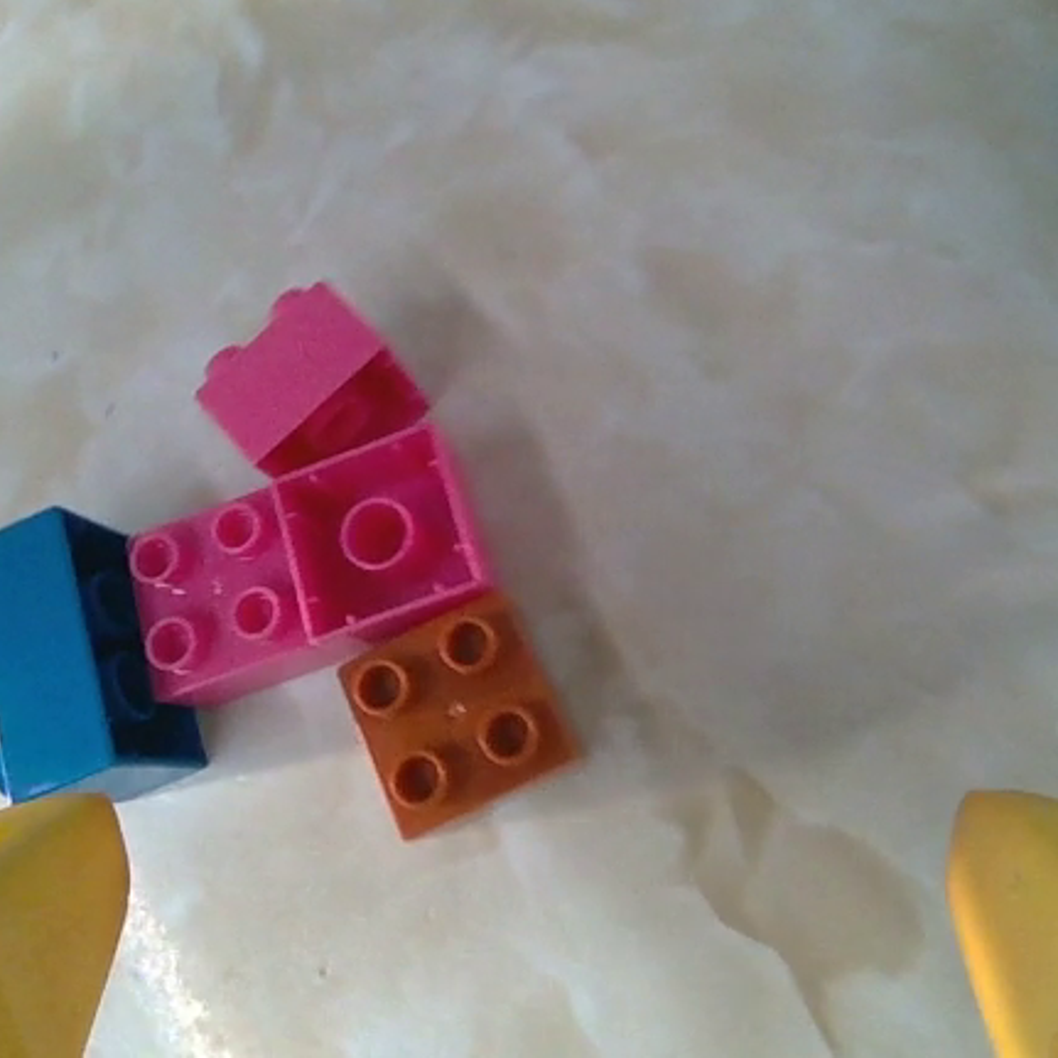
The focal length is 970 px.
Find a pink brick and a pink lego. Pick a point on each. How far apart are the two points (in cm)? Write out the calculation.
Pink brick: at (214, 578), depth ~ 17.3 cm
Pink lego: at (317, 389), depth ~ 16.8 cm
Offset in the image plane ~ 3.9 cm
Depth offset = 17.3 - 16.8 = 0.5 cm
Distance = sqrt(offset in the image plane**2 + depth offset**2) = sqrt(3.9**2 + 0.5**2) = 3.9 cm
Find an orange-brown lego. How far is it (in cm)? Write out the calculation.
Location: (452, 703)
Edge pixels: (411, 630), (495, 799)
Size in the image = sqrt((495 - 411)**2 + (799 - 630)**2) = 189 px
True size ~ 3.1 cm
Depth = focal length * true size / size in the image = 970 * 3.1 / 189 = 15.9 cm
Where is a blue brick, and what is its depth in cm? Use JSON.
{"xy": [60, 678], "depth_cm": 16.0}
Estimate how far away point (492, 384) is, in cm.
19.8
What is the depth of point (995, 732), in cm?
16.3
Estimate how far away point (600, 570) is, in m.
0.182
